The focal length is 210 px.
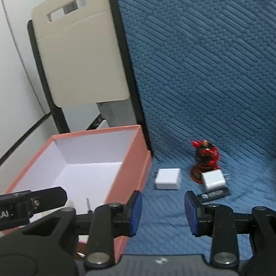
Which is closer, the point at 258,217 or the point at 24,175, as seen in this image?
the point at 258,217

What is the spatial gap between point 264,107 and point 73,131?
32.35 inches

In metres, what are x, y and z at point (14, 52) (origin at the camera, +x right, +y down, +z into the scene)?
(-0.468, -0.314, 0.658)

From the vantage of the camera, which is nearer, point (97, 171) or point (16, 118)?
point (97, 171)

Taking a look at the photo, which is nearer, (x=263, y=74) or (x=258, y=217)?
(x=258, y=217)

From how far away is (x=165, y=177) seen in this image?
49.4cm

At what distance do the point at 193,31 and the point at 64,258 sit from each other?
1.490 ft

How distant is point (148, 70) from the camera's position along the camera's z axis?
0.475 metres

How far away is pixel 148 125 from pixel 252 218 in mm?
473

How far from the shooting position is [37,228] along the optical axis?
7.6cm

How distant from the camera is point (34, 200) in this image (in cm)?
15.3

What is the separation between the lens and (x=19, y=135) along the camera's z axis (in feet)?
2.337

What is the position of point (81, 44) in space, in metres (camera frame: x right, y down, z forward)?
(-0.156, -0.249, 0.521)

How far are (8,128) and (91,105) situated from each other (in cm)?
51.5

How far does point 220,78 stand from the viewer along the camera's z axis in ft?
1.414

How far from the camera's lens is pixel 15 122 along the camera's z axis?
2.287ft

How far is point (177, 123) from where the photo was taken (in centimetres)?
52.0
